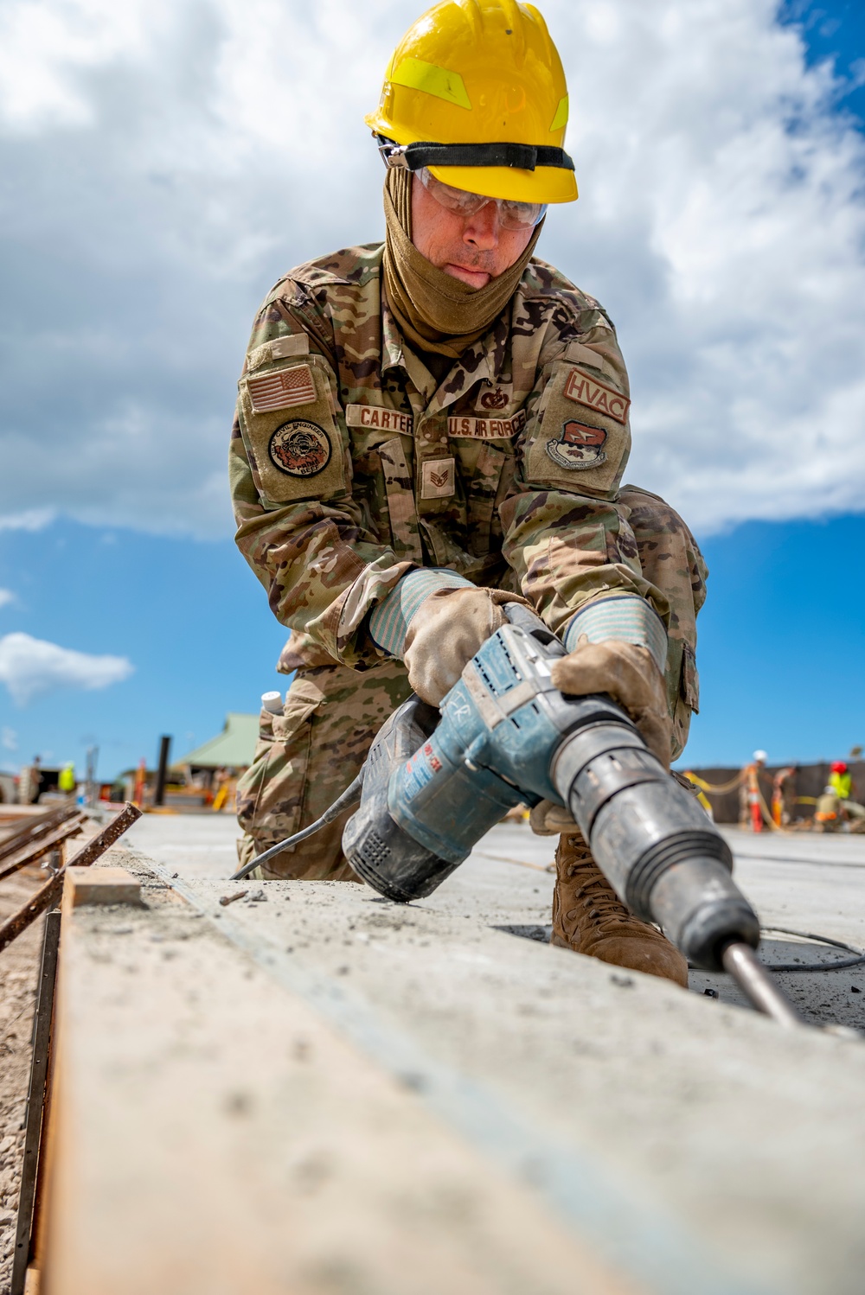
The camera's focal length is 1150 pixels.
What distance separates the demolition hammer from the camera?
Its depth is about 0.99m.

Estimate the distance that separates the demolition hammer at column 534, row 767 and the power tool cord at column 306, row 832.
0.39m

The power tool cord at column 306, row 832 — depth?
I'd estimate 1.29m.

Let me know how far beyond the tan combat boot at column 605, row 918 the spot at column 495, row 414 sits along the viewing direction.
The spot at column 495, row 414 is farther by 0.39m.

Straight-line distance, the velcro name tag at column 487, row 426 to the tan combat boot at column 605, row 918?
Close to 0.72m.

